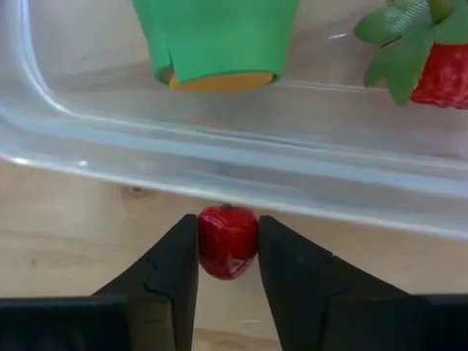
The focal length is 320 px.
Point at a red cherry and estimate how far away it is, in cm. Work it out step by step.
Pixel: (227, 242)
Edge pixels: (228, 205), (228, 280)
Size in pixels = 280 - 205 = 75 px
Real size ≈ 2.5 cm
Distance = focal length · real size / size in pixels = 320 · 2.5 / 75 = 10.7 cm
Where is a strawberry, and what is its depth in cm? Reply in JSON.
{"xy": [466, 58], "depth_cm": 8.4}
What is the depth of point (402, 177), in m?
0.109
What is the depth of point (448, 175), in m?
0.106
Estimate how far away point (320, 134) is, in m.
0.114
